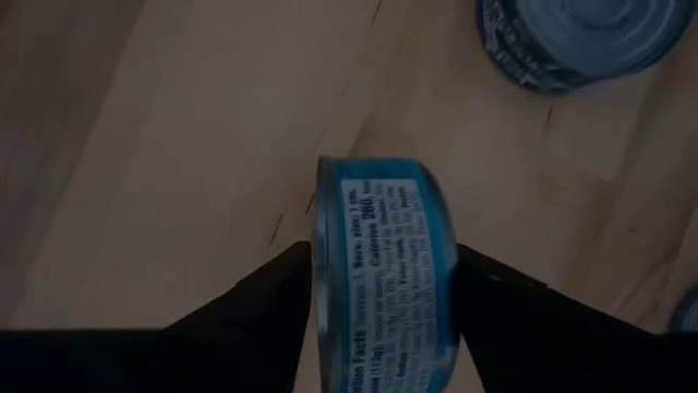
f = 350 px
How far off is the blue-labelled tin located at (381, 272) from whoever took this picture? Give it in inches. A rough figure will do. Looking through the camera, the blue-labelled tin located at (381, 272) is about 3 in away.
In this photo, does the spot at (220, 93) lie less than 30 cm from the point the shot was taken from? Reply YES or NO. YES
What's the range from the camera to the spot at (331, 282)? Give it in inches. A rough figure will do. The spot at (331, 282) appears at a camera distance of 4 in.
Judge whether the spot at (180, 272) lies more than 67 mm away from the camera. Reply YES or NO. YES
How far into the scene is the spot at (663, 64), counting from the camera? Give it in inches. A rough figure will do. From the lens, the spot at (663, 64) is about 7 in away.
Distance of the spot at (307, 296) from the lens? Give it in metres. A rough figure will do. The estimated depth of the spot at (307, 296) from the camera is 0.10 m.
